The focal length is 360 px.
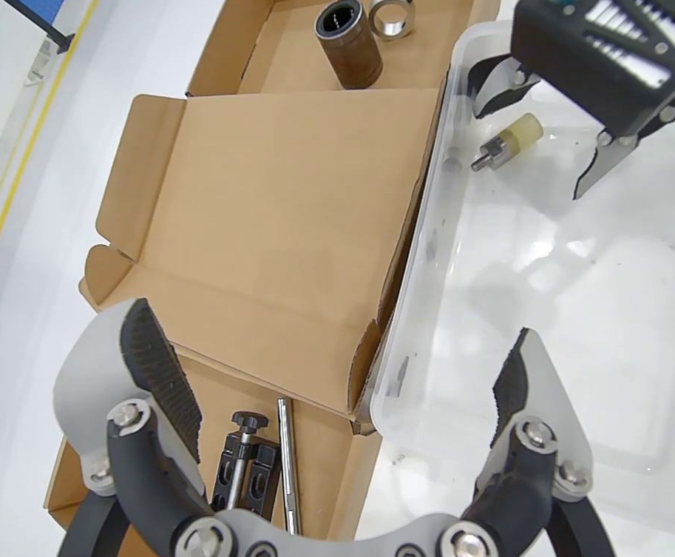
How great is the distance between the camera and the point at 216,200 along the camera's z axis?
376mm

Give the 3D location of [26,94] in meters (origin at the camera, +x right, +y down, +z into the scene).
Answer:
(-2.070, -1.237, 2.281)

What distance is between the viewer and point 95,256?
379 mm

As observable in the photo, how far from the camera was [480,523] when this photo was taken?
62 millimetres

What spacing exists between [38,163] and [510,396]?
2.851 metres

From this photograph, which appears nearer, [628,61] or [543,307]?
[628,61]

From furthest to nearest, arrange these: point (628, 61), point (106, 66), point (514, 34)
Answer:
point (106, 66), point (514, 34), point (628, 61)

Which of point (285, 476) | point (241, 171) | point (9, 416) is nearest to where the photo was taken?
point (285, 476)

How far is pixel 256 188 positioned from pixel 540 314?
0.278 metres

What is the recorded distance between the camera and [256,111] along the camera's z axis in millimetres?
380

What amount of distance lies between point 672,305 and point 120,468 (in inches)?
13.51

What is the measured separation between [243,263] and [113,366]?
26.3 centimetres

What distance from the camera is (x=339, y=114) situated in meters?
0.336

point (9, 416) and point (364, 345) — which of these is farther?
point (9, 416)

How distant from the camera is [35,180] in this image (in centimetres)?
206.3

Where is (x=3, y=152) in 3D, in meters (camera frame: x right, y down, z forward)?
(-2.174, -0.835, 2.203)

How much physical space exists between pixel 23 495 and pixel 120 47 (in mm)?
2453

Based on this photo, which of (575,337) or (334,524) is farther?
(575,337)

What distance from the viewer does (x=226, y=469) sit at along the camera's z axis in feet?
1.066

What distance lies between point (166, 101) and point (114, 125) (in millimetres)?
1872

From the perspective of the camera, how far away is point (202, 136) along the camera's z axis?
404 millimetres

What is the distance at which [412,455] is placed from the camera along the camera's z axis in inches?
11.07

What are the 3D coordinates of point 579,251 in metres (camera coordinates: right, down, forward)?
(0.193, -0.022, 0.284)
